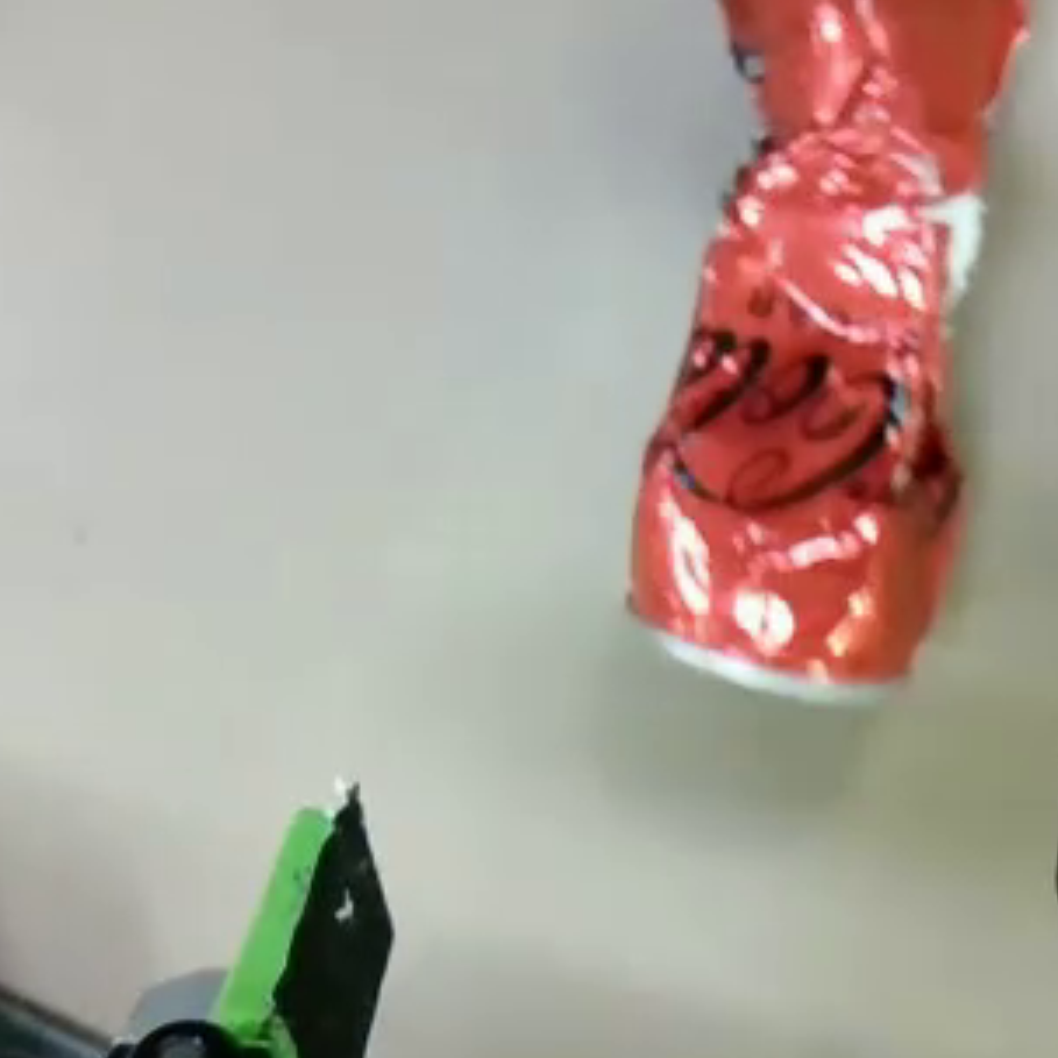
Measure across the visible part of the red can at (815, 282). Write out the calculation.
True span: about 4.0 cm
Endpoints: (703, 266), (955, 302)
Span in the image = sqrt((955 - 703)^2 + (302 - 266)^2) = 255 px
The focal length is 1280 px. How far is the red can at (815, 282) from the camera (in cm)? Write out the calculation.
Distance = focal length * true span / span in the image = 1280 * 4.0 / 255 = 20.1 cm
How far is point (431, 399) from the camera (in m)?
0.255
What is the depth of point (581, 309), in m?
0.246
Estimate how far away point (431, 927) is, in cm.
27.1
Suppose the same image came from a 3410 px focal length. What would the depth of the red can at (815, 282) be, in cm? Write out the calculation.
Distance = focal length * true span / span in the image = 3410 * 4.0 / 255 = 53.5 cm
